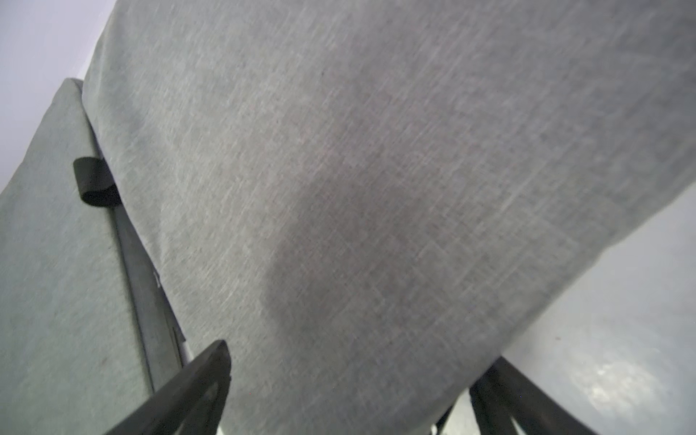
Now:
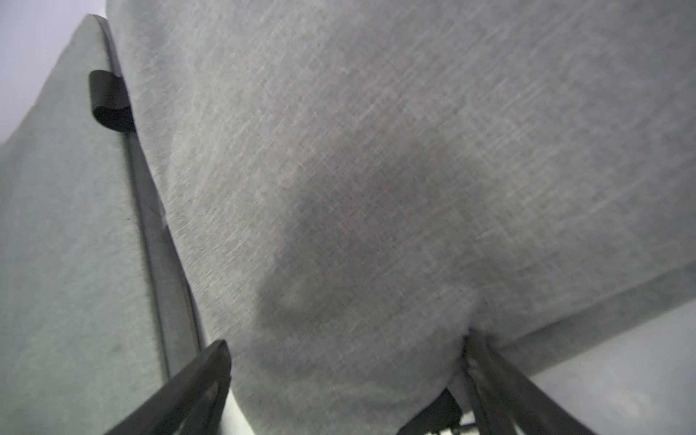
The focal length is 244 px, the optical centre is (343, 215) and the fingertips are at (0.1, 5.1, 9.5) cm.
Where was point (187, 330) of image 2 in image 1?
[167, 338]
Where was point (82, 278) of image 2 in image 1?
[71, 306]
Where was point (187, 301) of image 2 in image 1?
[166, 313]
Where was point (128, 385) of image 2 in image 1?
[115, 392]
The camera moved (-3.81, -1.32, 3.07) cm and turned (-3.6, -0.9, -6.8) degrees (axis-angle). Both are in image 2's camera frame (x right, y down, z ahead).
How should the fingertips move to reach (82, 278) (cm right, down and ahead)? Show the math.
Same point in image 1: (71, 306)
Lens distortion: small, but non-square pixels can throw off triangulation
Depth ≈ 18.9 cm
Right of the camera ≈ -20.4 cm
Down from the camera ≈ 4.6 cm
Offset = (right, down, depth) - fingertips = (-20.4, 4.6, 18.9) - (0.1, 5.1, 9.5) = (-20.5, -0.5, 9.4) cm
Between the fingers? no
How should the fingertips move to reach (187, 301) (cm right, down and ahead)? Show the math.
Same point in image 1: (166, 313)
Lens distortion: small
Without the rotation = (166, 313) rotated by (3.6, 0.9, 6.8) degrees = (166, 274)
Parallax in y = 274 - 301 = -27 px
Pixels from centre = 274 - 215 = 59 px
Depth = (focal length × move down - pixels from centre × move ahead) / parallax = (244 × (-1.32) - 59 × 3.07) / (-27) = (-322.08 - 181.13) / (-27) = -503.21 / (-27) = 18.6 cm
Right of the camera ≈ -11.9 cm
Down from the camera ≈ 6.1 cm
Offset = (right, down, depth) - fingertips = (-11.9, 6.1, 18.6) - (0.1, 5.1, 9.5) = (-12.0, 1.0, 9.1) cm
Between the fingers? no
